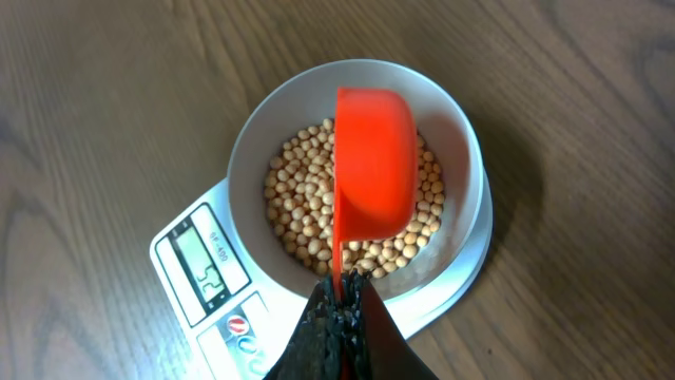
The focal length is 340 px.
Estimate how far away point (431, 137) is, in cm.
18.4
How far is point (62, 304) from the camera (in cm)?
27.0
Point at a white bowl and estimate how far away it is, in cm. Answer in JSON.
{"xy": [299, 105], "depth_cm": 18.8}
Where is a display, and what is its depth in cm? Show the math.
Pixel: (195, 254)
Endpoints: (184, 232), (215, 295)
Span in the image = sqrt((215 - 184)**2 + (295 - 232)**2) = 70 px
Real span ~ 5.0 cm
Depth = focal length * real span / span in the image = 340 * 5.0 / 70 = 24.3 cm
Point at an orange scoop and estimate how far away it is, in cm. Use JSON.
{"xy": [375, 133], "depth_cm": 11.8}
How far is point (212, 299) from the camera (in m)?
0.227
